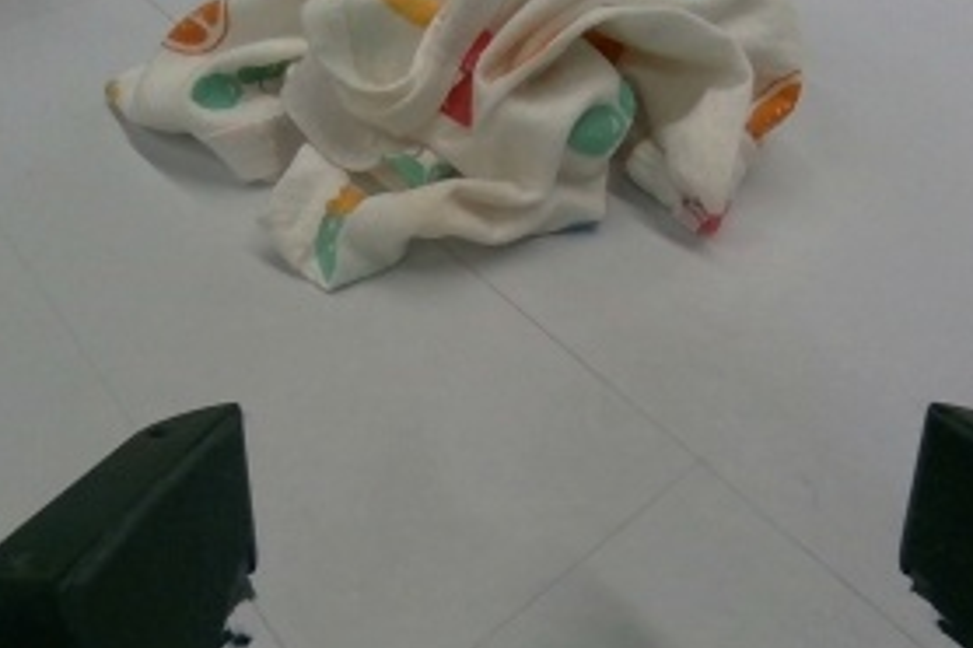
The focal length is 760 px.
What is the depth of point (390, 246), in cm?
20.4
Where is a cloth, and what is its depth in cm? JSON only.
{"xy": [439, 103], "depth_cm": 20.1}
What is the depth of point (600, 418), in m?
0.181
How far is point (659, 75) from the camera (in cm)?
20.6
